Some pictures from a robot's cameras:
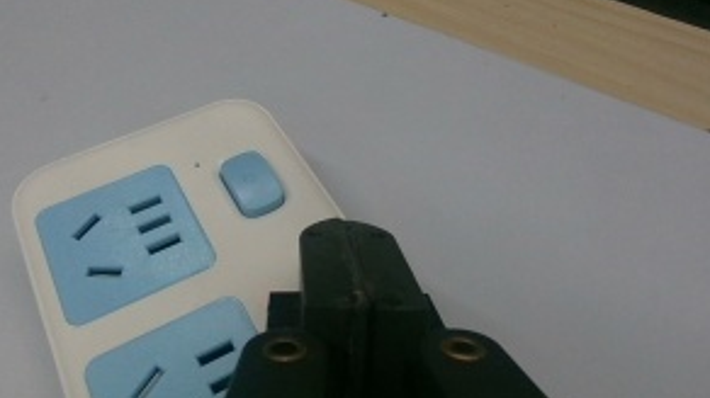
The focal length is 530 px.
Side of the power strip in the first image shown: left.
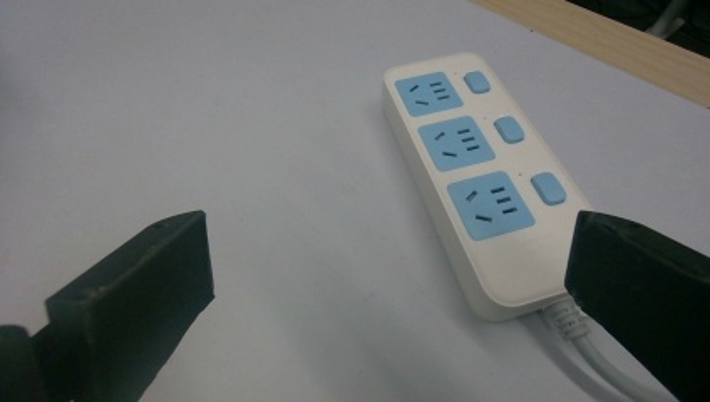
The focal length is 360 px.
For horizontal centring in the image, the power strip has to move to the left.
